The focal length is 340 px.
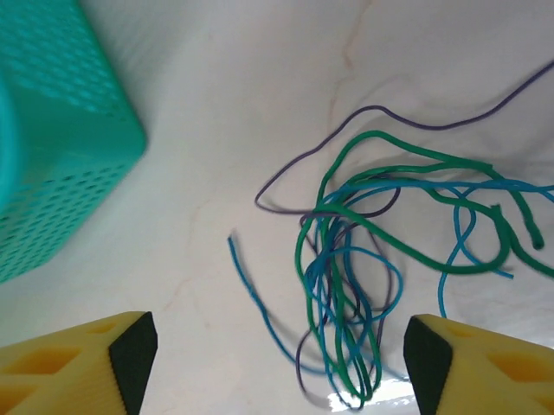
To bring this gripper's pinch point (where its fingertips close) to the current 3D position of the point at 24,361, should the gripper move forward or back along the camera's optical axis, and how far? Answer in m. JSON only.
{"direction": "back", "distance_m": 0.027}

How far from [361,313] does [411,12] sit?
14.4cm

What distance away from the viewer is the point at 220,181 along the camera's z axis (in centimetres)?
21.6

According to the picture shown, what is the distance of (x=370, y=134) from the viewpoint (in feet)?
0.531

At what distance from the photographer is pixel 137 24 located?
0.242 meters

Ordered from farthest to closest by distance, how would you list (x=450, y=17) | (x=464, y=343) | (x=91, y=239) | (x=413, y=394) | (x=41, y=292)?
(x=41, y=292) → (x=91, y=239) → (x=413, y=394) → (x=450, y=17) → (x=464, y=343)

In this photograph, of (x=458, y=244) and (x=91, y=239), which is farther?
(x=91, y=239)

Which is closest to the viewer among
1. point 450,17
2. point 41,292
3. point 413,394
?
point 450,17

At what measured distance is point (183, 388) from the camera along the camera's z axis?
0.848ft

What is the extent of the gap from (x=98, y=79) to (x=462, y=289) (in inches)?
9.86

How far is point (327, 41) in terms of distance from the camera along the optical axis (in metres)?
0.170

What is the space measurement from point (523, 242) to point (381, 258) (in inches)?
2.27

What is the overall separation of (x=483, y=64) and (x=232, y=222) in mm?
152

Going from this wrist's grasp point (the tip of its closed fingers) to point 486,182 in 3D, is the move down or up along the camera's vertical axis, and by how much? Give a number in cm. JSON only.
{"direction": "up", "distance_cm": 4.4}

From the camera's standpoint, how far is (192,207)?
0.232 meters

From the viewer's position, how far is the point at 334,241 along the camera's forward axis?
0.174 metres

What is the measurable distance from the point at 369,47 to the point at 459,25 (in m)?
0.038

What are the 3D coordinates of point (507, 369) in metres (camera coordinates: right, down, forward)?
(0.049, 0.035, 0.072)

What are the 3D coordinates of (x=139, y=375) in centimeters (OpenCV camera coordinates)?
(-3.5, 4.3, 8.6)

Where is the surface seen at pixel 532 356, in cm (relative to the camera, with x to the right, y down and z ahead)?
(5.2, 3.0, 6.8)

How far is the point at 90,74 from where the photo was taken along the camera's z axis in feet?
0.737

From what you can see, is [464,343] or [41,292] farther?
[41,292]

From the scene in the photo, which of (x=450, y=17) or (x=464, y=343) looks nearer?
(x=464, y=343)

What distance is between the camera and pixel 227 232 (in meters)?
0.218

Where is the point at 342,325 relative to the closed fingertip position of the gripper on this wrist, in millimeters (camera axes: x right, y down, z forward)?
(33, 27, 79)

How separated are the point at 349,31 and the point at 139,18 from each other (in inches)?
6.35

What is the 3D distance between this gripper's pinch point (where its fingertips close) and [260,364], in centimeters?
13.8
